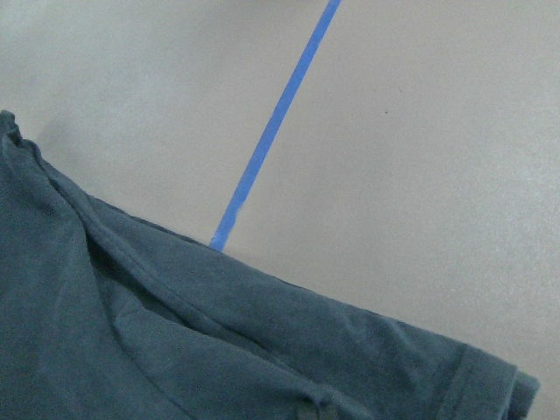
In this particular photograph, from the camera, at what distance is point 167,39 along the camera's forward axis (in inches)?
14.19

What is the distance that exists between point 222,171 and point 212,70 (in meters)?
0.10

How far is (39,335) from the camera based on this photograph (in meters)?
0.22

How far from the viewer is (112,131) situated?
32.1 cm

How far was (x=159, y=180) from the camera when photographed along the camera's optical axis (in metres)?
0.29

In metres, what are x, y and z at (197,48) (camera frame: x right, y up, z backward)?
(-0.072, 0.138, -0.348)

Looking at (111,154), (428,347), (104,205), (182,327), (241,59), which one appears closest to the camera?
(428,347)

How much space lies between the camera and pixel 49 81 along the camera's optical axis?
0.36 metres

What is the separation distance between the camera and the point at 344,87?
300 mm

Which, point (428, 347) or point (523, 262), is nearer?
point (428, 347)

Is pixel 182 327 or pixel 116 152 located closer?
pixel 182 327

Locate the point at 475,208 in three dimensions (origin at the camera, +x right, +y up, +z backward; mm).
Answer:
(116, 0, -241)

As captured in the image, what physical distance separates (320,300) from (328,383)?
41 millimetres

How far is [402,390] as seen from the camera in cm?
19.0

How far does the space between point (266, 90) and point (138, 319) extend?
0.19 m

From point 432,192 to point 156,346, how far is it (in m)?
0.18

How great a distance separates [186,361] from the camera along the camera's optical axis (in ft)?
0.66

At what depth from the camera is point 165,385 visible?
7.82 inches

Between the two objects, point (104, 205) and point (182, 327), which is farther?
point (104, 205)

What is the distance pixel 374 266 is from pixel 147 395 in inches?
5.46

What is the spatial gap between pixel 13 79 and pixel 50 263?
0.763 feet

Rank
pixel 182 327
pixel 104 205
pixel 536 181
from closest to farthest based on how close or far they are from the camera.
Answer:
1. pixel 182 327
2. pixel 536 181
3. pixel 104 205

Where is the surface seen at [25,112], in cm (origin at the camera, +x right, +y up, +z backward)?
(-22.2, 8.4, -35.0)
